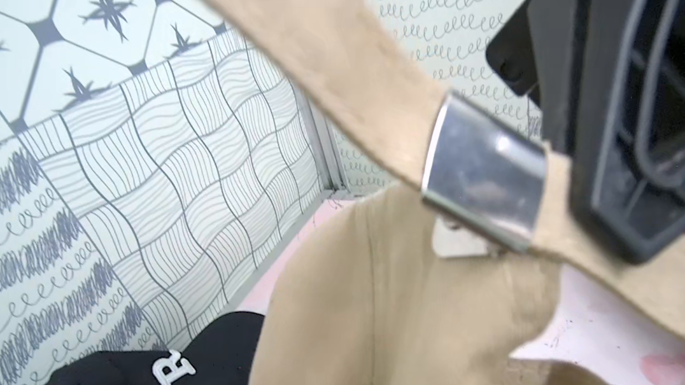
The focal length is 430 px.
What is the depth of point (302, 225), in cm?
70.2
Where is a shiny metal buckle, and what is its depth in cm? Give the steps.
Position in the image: (485, 167)
Edges: (458, 220), (512, 129)
Size in pixels = √((512 − 458)² + (220 − 129)²) = 106 px
Physical size ≈ 1.7 cm
Depth = focal length × physical size / size in pixels = 430 × 1.7 / 106 = 6.9 cm
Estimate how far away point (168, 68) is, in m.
0.48
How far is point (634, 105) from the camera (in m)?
0.07
